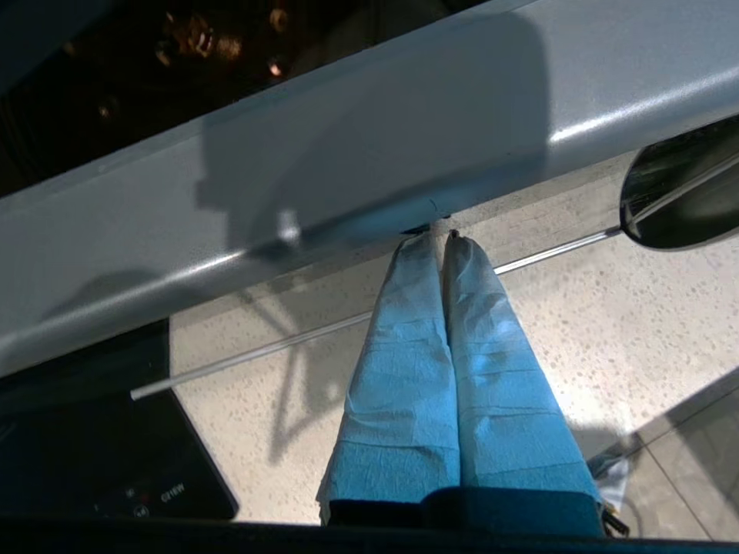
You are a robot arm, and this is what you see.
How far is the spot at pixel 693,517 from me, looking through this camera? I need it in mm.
approximately 327mm
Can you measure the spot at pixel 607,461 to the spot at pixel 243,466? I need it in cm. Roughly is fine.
approximately 27cm
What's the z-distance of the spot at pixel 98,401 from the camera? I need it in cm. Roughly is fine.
approximately 41cm
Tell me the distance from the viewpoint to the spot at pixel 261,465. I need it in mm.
approximately 380mm
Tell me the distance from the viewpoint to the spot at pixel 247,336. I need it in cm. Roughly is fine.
approximately 39cm
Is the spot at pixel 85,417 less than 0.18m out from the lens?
no
